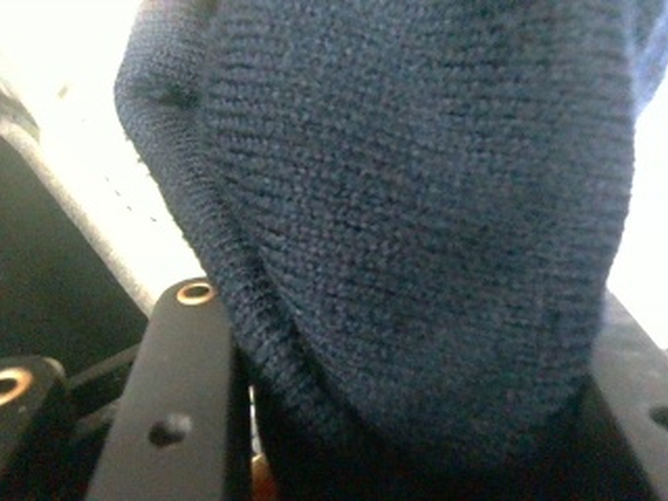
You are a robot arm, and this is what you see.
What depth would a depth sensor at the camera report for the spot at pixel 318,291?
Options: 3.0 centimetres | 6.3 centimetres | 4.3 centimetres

6.3 centimetres

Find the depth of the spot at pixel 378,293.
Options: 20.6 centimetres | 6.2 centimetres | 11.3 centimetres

6.2 centimetres

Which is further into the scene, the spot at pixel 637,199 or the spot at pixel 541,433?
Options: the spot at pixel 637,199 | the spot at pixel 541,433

the spot at pixel 637,199

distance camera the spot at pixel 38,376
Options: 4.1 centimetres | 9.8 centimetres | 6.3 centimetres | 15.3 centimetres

6.3 centimetres

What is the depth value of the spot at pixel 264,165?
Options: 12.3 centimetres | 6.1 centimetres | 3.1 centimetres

6.1 centimetres

